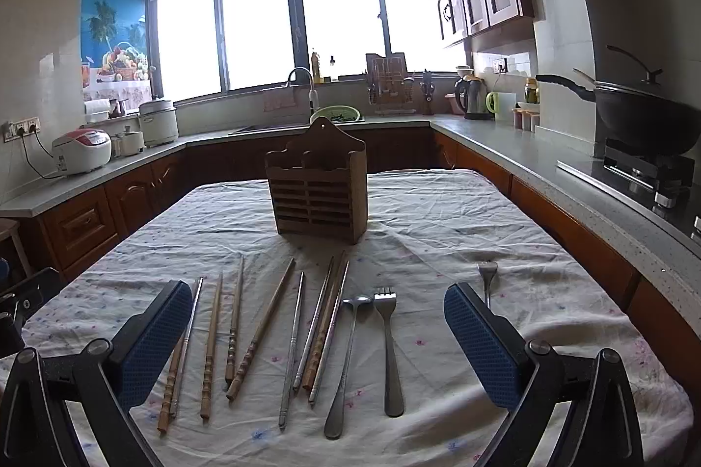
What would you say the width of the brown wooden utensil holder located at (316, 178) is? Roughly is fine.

16 cm

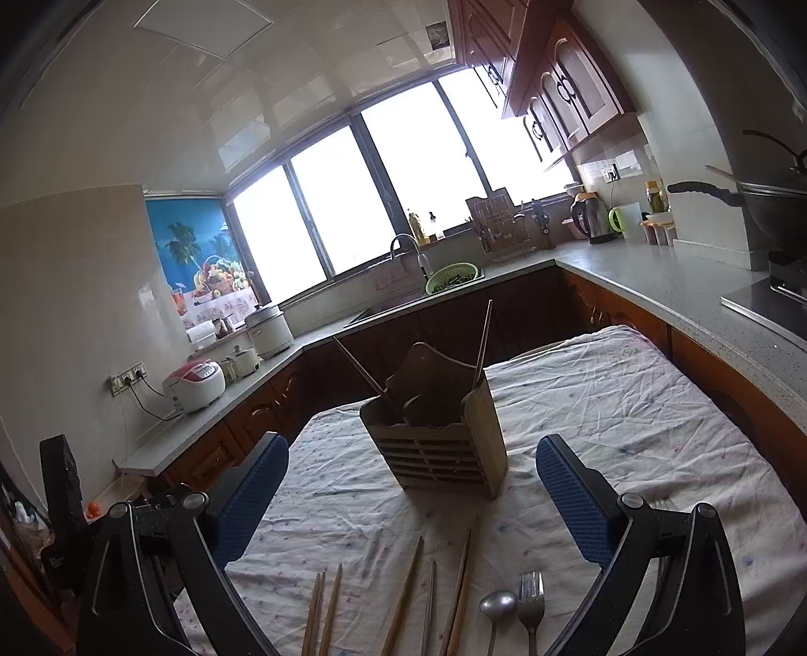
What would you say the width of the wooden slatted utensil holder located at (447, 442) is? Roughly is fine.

19 cm

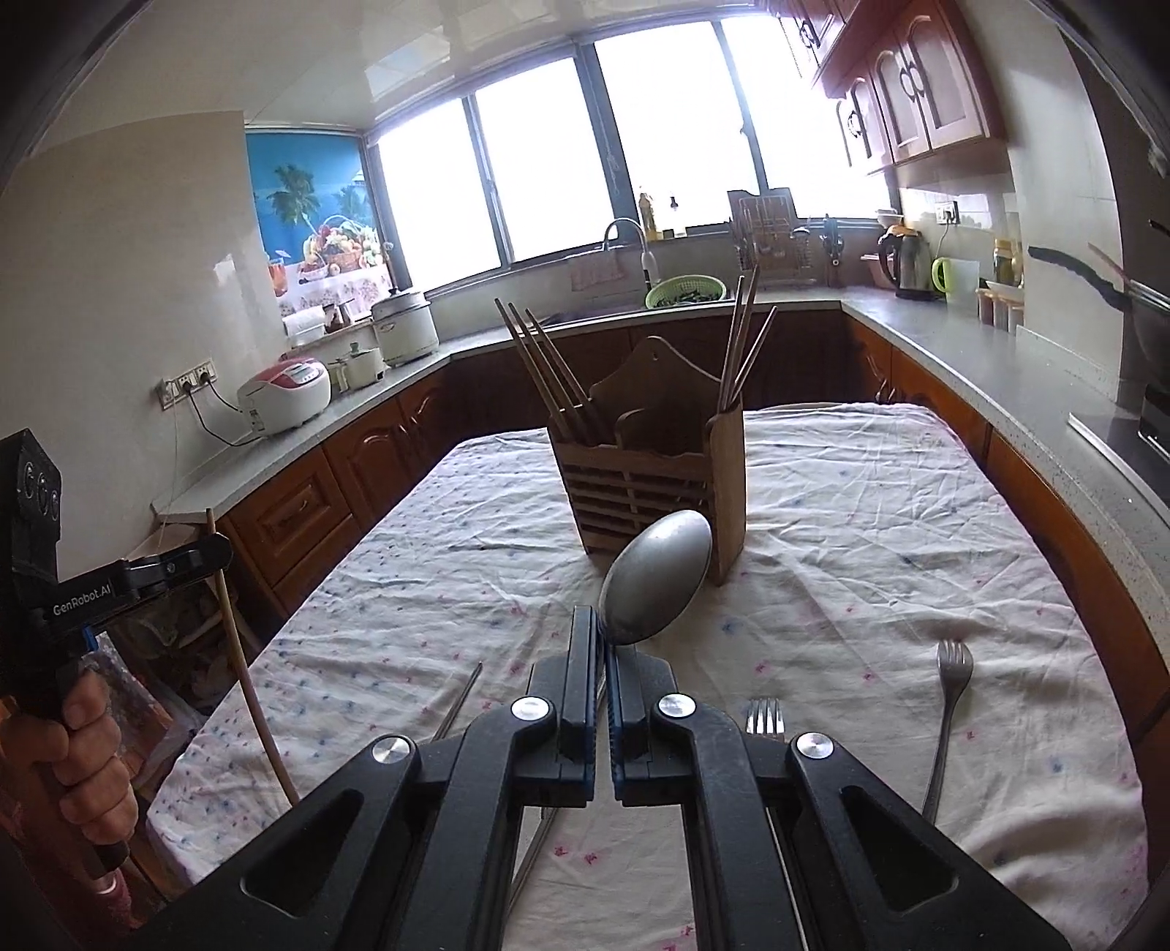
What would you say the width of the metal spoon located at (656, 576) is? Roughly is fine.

2 cm

